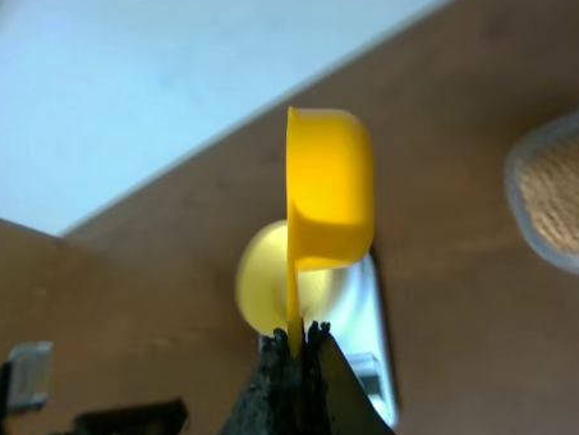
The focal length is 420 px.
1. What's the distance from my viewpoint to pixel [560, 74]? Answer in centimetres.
Close to 41cm.
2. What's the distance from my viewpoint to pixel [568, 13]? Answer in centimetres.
Close to 43cm.
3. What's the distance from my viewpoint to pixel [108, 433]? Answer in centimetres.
Close to 25cm.
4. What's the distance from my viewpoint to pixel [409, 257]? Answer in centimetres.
Close to 44cm.
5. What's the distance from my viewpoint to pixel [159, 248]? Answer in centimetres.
Close to 74cm.
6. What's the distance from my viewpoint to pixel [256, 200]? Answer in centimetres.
Close to 62cm.
